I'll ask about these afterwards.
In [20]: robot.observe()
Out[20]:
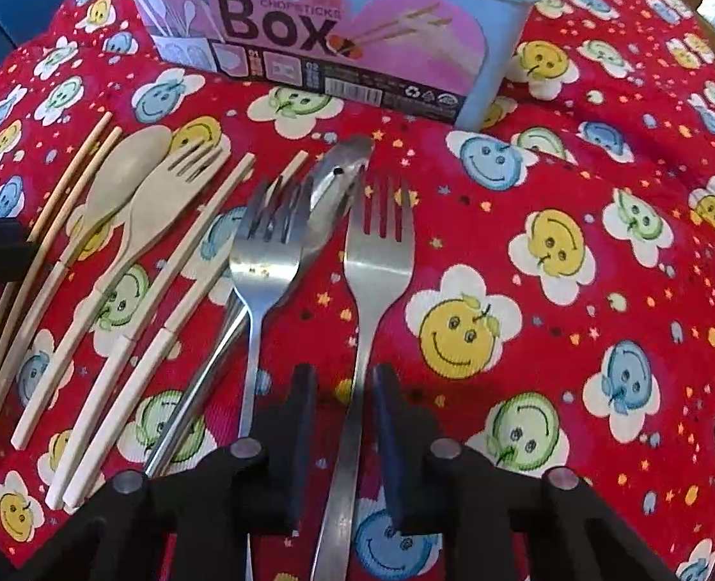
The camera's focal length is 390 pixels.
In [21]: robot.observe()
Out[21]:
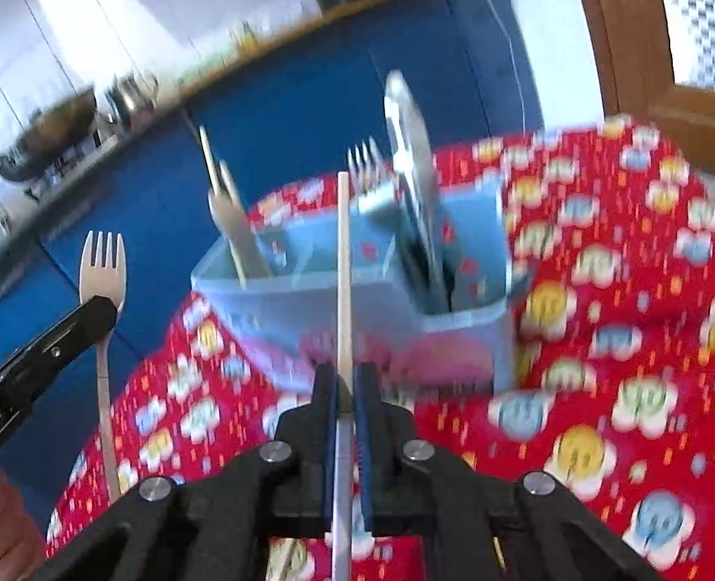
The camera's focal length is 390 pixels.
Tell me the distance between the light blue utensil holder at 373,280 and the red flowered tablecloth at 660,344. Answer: Approximately 19.8 cm
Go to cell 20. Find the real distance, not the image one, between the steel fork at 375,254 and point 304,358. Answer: Approximately 4.3 cm
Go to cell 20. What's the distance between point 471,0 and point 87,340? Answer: Approximately 19.2 cm
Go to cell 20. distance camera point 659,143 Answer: Approximately 16.0 cm
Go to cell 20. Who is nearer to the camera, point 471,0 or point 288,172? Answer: Point 471,0
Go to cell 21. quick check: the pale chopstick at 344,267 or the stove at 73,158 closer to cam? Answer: The pale chopstick
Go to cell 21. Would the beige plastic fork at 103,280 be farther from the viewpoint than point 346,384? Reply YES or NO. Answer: YES
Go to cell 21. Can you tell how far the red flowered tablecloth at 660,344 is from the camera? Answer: Approximately 19.9 cm
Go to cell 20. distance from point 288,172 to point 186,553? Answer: Approximately 13.4 cm
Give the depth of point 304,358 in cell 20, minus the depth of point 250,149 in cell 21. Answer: -63.5 cm
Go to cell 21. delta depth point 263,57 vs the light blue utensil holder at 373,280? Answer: Approximately 52.0 cm
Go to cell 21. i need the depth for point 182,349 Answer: Approximately 39.9 cm
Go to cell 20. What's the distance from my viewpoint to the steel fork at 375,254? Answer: Approximately 13.3 cm
